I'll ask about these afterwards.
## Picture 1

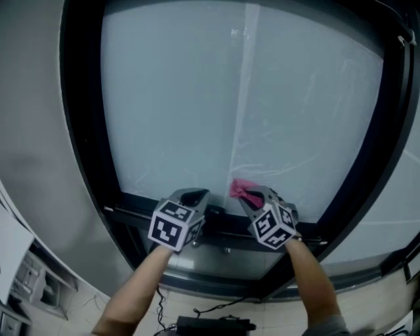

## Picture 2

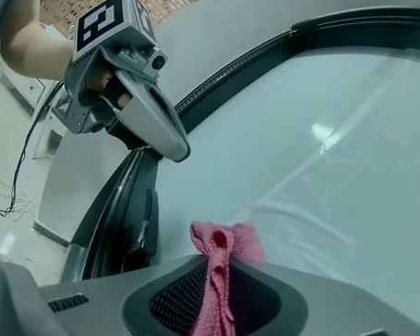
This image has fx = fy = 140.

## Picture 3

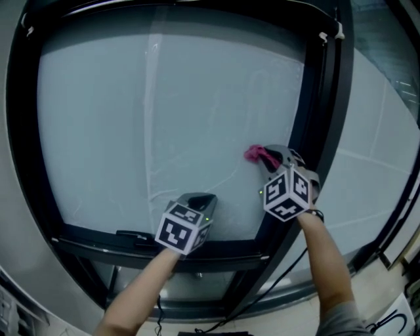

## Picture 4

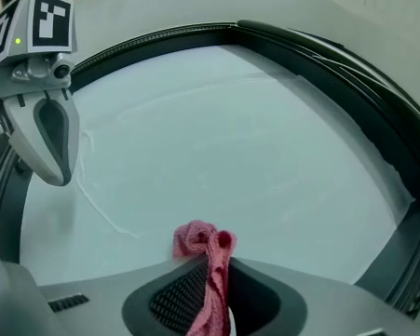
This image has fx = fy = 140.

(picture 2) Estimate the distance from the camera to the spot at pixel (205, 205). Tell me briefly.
Estimated at 19.1 centimeters.

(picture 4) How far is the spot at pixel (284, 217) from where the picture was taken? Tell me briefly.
13.3 centimeters.

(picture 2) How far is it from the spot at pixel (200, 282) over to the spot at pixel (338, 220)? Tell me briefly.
Roughly 11.7 centimeters.

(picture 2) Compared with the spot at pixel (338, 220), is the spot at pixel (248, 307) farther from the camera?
no

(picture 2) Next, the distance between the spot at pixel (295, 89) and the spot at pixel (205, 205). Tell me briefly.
Roughly 28.8 centimeters in a straight line.

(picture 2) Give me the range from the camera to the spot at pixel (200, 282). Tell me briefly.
Estimated at 8.0 centimeters.

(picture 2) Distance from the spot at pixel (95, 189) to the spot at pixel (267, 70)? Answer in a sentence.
It comes to 86.2 centimeters.

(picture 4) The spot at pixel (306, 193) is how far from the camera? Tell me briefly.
Roughly 14.6 centimeters.

